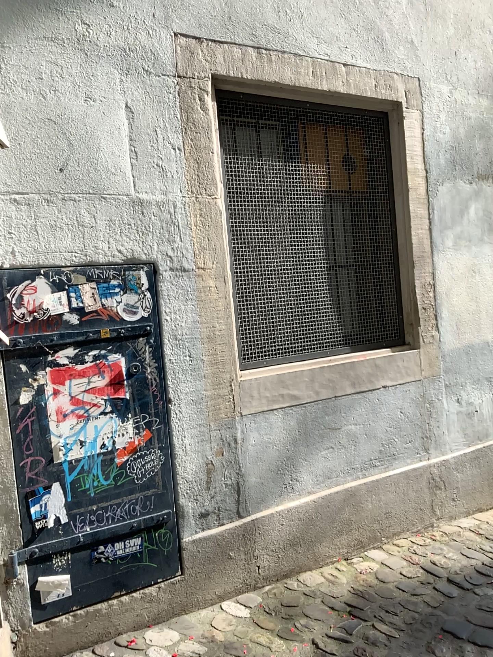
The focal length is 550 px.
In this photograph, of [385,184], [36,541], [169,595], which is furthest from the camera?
[385,184]

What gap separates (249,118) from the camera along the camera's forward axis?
251 cm

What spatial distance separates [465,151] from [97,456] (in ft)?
8.43

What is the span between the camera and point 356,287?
2.92 m

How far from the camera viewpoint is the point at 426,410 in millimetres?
2943

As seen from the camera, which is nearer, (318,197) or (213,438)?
(213,438)

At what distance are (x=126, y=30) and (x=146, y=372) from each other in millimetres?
1327

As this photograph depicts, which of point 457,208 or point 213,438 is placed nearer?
point 213,438

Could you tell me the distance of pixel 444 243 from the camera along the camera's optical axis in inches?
121

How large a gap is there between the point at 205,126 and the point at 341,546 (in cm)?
202

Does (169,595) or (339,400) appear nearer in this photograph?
(169,595)

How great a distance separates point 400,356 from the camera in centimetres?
285

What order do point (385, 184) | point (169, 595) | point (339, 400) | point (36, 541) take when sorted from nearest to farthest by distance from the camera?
point (36, 541), point (169, 595), point (339, 400), point (385, 184)

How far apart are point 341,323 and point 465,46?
1814mm

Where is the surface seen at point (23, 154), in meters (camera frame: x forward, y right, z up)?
(1.94, -0.79, 0.61)

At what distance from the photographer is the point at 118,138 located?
6.91 ft

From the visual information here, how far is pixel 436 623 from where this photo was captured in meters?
2.08

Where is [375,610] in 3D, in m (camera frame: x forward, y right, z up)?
(2.17, 0.50, -1.13)

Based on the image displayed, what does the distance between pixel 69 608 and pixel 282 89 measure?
2318mm

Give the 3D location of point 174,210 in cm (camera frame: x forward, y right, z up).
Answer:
(223, -30, 47)

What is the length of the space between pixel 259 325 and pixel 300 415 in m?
0.46

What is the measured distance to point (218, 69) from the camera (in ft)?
7.64

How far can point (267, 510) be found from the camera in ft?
7.95
